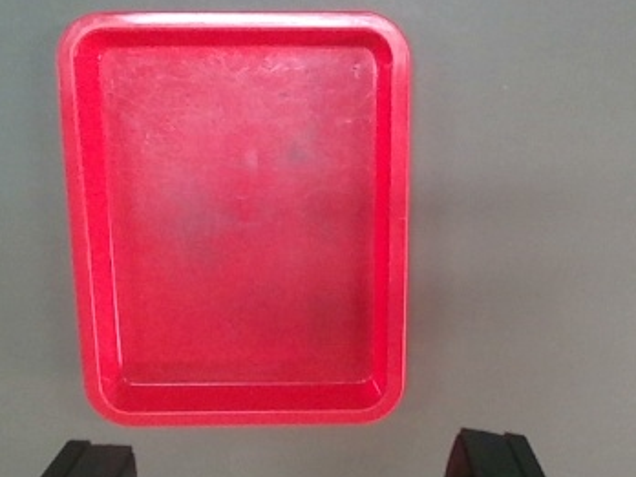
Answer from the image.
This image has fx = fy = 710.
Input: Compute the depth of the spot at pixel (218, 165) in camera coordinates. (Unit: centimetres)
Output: Its depth is about 57.5 cm.
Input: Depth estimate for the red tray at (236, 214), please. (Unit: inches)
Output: 23.0 in or so.
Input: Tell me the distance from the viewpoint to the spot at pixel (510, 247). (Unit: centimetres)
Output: 58.9 cm from the camera.
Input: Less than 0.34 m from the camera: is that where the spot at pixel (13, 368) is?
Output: no
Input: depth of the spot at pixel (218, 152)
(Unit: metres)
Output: I'd say 0.572 m.
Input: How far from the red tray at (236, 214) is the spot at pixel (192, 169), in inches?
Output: Best guess: 2.0 in.
